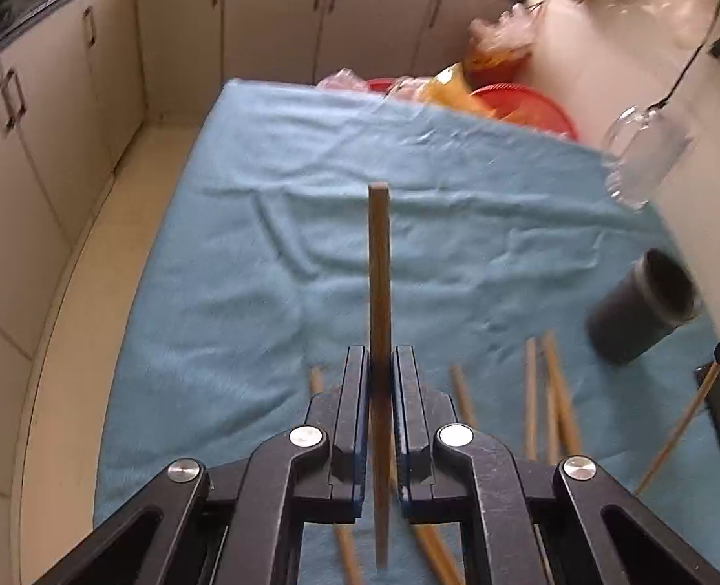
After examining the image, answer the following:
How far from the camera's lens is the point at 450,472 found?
0.073 m

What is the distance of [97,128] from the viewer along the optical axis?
1.033 meters

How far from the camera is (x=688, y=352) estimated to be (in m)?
0.367

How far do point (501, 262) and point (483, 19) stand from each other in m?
1.240

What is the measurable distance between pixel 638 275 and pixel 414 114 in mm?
367

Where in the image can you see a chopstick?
(379,277)

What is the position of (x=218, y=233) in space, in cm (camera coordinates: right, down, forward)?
(-12.9, -5.2, 34.2)

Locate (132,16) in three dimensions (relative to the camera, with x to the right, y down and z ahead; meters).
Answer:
(-0.849, -0.961, 0.999)

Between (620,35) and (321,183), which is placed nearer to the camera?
(321,183)

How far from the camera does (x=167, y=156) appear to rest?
4.545 feet

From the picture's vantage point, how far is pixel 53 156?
0.811 metres

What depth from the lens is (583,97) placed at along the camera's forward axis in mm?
835

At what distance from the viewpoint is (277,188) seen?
385 millimetres

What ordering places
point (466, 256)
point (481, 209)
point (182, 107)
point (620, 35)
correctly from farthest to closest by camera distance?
point (182, 107) → point (620, 35) → point (481, 209) → point (466, 256)

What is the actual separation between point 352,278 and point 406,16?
1.250 m

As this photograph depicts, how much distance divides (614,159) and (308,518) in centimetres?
70.6

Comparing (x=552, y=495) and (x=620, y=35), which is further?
(x=620, y=35)

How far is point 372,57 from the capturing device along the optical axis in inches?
50.62
